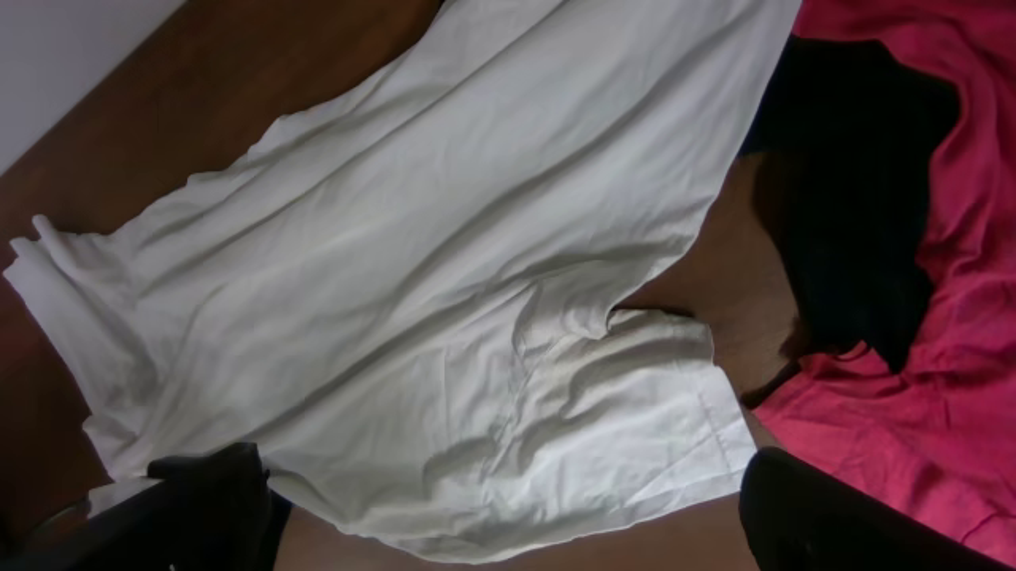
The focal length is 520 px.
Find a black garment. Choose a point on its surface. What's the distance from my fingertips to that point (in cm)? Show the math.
Where the fingertips would meet: at (502, 472), depth ≈ 9.5 cm
Black garment: at (859, 113), depth ≈ 28.9 cm
Forward = object depth - fingertip depth = 28.9 - 9.5 = 19.4 cm
Right of the fingertips ≈ 20.2 cm
Down from the fingertips ≈ -13.2 cm
Straight-line distance = sqrt(forward^2 + right^2 + down^2) = sqrt(19.4^2 + 20.2^2 + (-13.2)^2) = 31.0 cm
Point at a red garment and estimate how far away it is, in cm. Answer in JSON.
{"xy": [908, 433], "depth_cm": 30.6}
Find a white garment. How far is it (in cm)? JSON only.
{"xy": [340, 310], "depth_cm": 41.6}
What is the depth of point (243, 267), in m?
0.436
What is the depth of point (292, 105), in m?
0.407
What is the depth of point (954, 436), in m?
0.297
